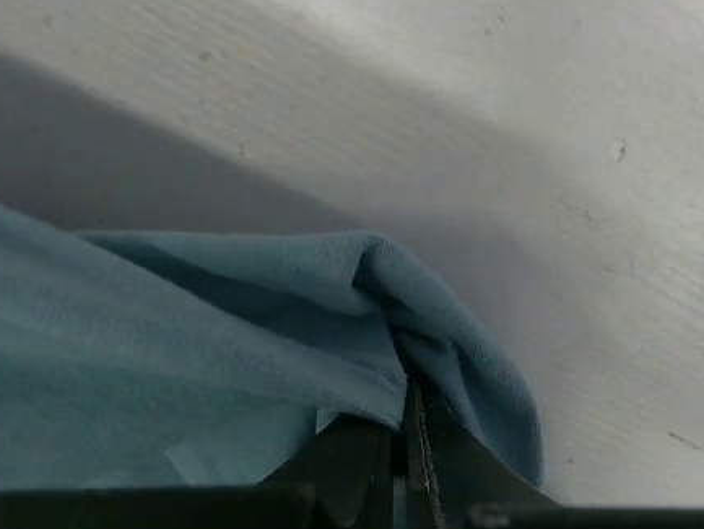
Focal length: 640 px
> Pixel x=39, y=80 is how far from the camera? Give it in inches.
7.1 in
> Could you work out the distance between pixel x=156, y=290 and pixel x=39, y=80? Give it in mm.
82 mm
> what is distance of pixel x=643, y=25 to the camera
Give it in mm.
128 mm
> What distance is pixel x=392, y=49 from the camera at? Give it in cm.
14.6 cm
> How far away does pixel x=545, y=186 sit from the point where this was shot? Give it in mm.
148 mm
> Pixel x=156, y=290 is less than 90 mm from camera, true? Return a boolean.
False
